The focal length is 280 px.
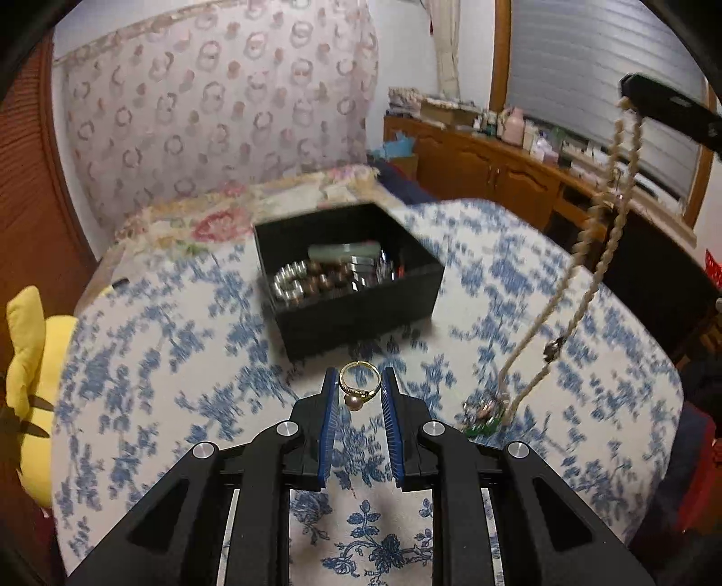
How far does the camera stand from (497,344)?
218mm

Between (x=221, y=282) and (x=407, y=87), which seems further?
(x=407, y=87)

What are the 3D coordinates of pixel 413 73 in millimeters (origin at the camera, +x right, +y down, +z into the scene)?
(435, -1940, 1670)

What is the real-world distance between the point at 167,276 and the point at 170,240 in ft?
2.592

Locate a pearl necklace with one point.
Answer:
(600, 252)

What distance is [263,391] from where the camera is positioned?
0.604 ft

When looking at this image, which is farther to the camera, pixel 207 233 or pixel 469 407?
pixel 207 233

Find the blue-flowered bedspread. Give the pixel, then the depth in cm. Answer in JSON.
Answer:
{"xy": [180, 360], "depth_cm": 19.7}

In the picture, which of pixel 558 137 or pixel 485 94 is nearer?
pixel 558 137

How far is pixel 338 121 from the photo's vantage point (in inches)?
68.39

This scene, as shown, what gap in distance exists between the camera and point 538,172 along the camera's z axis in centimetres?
102.4

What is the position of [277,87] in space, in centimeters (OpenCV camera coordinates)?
(-57.0, -149.8, 139.3)

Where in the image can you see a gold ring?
[357,382]

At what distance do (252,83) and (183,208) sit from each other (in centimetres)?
107.6

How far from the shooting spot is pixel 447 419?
0.172 meters

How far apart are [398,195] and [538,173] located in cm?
72.2

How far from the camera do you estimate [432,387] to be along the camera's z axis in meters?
0.191

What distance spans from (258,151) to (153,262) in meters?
1.331

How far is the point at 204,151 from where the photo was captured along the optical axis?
1454 mm

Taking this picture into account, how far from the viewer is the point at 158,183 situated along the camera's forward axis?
55.24 inches
